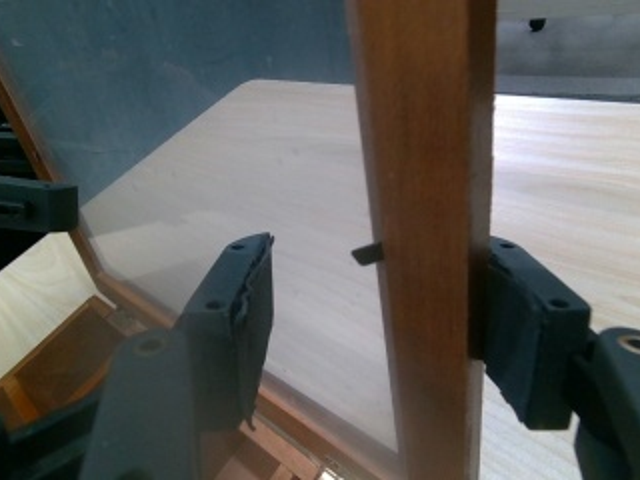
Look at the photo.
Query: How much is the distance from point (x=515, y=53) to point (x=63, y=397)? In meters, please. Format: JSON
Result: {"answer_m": 1.908}
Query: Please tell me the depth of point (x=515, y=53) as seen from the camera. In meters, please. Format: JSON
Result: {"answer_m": 1.705}
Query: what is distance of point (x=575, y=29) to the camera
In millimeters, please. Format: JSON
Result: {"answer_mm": 1680}
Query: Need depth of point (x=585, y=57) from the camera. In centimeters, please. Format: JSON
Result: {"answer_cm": 152.0}
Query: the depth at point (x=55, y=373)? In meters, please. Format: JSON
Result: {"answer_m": 0.275}
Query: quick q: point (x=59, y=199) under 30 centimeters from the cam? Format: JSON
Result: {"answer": true}
